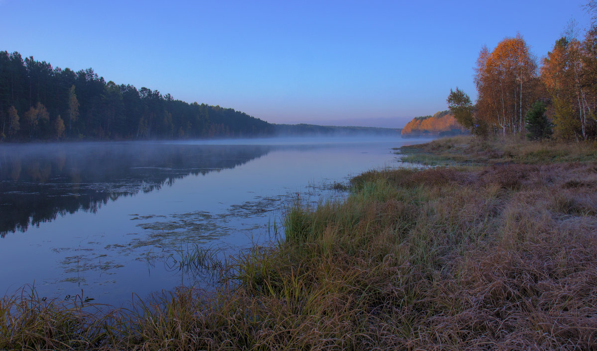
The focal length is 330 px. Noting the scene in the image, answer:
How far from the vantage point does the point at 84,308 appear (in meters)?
3.74

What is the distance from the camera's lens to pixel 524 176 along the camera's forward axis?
33.3ft

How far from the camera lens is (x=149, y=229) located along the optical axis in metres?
6.99

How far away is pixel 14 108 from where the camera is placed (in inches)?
1642

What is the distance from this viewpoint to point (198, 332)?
9.36 ft

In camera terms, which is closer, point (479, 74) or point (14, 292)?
point (14, 292)

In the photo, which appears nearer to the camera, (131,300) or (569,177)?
(131,300)

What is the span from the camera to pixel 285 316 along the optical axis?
10.4 ft

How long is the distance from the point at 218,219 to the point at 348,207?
307 centimetres

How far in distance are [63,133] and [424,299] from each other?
61352mm

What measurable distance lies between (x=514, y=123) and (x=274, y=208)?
29.5m

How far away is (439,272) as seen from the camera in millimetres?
3781

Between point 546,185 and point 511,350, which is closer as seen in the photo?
point 511,350

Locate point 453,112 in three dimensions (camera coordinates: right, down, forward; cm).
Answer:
(1891, -774, 4078)

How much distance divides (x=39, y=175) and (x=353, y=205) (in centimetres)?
1569

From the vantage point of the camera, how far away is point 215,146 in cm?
5347

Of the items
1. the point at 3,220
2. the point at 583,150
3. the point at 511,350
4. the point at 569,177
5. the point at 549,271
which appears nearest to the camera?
the point at 511,350

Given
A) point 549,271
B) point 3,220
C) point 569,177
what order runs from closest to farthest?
1. point 549,271
2. point 3,220
3. point 569,177

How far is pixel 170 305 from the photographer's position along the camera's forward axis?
3.17 meters

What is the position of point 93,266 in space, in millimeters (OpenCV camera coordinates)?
(-3098, 1374, 5059)

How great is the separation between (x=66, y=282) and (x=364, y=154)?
31.7 meters

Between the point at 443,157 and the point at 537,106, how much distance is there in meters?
6.47

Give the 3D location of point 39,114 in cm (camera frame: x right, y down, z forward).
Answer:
(-3554, -843, 4588)
